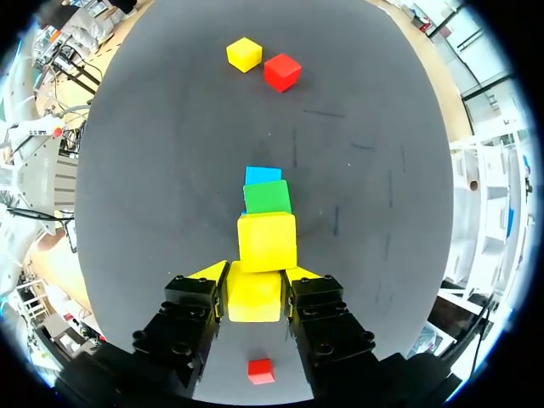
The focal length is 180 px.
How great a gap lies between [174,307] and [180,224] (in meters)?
0.126

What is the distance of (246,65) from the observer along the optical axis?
16.9 centimetres

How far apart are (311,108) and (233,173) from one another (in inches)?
4.53

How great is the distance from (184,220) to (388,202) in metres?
0.238

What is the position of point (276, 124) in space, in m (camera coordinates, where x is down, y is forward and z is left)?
(-0.078, 0.179, -0.017)

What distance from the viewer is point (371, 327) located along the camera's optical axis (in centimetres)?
17.9

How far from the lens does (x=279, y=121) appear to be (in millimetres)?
180

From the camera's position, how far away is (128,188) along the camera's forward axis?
0.571 feet

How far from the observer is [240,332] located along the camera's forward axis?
0.175 m

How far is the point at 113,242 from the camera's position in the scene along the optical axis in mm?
172

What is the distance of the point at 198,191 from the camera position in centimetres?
17.6

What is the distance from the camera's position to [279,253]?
89 millimetres

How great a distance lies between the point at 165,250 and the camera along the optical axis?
0.572 feet

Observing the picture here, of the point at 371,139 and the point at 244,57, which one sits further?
the point at 371,139

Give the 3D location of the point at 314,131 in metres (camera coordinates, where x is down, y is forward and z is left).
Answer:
(-0.073, 0.180, -0.059)

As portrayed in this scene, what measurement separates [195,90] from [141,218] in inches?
6.43

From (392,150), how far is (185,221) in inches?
10.38

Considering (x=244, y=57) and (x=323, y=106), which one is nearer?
(x=244, y=57)

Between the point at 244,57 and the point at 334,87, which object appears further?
the point at 334,87

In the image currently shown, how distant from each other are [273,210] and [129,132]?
20.7cm

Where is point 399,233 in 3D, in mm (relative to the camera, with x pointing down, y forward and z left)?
(46, 181, -183)
